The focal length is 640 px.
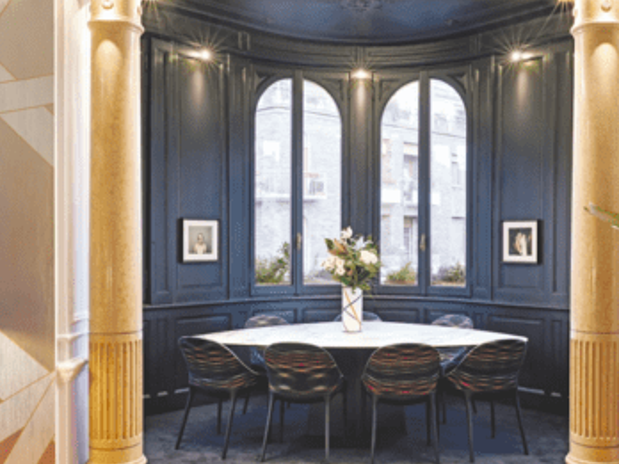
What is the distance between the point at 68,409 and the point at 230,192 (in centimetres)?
324

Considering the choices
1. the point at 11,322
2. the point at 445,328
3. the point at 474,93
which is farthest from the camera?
the point at 474,93

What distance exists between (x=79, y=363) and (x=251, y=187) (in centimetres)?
331

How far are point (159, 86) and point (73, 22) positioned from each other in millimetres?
2132

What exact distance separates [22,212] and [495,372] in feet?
10.7

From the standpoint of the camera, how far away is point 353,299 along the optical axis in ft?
17.2

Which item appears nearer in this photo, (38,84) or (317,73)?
(38,84)

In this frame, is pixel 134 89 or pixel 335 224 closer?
pixel 134 89

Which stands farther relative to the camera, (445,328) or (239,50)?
(239,50)

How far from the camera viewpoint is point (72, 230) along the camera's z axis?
4004 millimetres

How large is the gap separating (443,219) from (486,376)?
2783 millimetres

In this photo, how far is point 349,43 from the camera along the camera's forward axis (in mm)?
7276

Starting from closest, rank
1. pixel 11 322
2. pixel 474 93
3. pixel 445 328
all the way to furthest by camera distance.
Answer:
pixel 11 322 < pixel 445 328 < pixel 474 93

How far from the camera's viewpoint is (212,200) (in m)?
6.61

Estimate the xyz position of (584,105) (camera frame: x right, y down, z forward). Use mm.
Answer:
(1721, -792, 3843)

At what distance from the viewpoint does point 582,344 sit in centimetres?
382

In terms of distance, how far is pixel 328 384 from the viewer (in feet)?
14.8

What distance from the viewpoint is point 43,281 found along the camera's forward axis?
12.7 feet

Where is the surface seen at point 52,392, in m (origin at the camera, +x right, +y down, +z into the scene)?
(-1.50, 0.94, 3.89)

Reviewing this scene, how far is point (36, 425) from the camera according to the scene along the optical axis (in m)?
3.86

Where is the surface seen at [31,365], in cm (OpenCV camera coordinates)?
(-159, 77, 384)

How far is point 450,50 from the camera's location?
22.6 feet

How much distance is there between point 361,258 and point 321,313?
2261mm
